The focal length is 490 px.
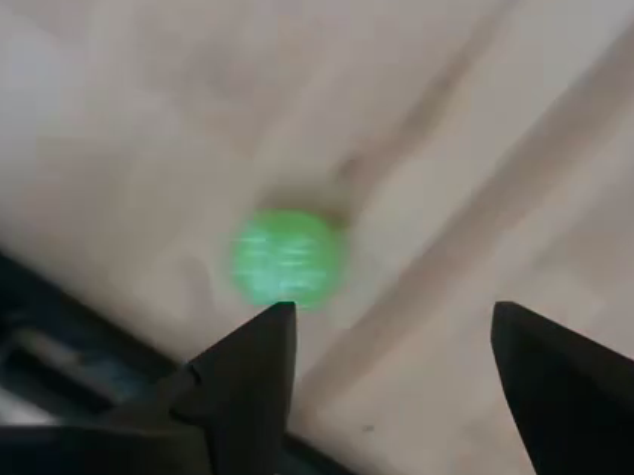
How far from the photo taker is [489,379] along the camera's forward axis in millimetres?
273

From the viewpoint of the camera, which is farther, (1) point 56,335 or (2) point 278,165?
(1) point 56,335

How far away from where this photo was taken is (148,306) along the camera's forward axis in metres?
0.291

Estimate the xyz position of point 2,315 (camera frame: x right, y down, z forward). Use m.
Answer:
(-0.166, 0.042, 0.270)

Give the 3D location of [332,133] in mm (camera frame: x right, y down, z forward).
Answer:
(8, -49, 232)

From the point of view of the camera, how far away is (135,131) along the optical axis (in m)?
0.249

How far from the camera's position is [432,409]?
28.8cm

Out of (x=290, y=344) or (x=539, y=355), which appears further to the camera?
(x=290, y=344)

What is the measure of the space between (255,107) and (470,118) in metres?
0.100

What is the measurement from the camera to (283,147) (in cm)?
23.9

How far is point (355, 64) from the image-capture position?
0.218 meters

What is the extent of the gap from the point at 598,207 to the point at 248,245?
0.168 metres

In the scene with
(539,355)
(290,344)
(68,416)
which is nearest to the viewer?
(539,355)

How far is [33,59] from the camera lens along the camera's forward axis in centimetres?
24.3

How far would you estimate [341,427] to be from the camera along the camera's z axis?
0.306m

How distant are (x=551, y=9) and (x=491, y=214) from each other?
0.305 ft

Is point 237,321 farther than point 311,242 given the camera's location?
Yes

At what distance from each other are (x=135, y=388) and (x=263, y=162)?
152mm

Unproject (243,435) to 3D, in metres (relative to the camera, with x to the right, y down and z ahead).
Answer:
(-0.011, 0.029, 0.072)

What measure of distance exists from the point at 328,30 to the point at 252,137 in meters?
0.061

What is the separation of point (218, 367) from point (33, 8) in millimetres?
231

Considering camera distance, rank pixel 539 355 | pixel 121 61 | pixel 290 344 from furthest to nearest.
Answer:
pixel 121 61 > pixel 290 344 > pixel 539 355

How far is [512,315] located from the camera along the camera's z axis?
95 millimetres
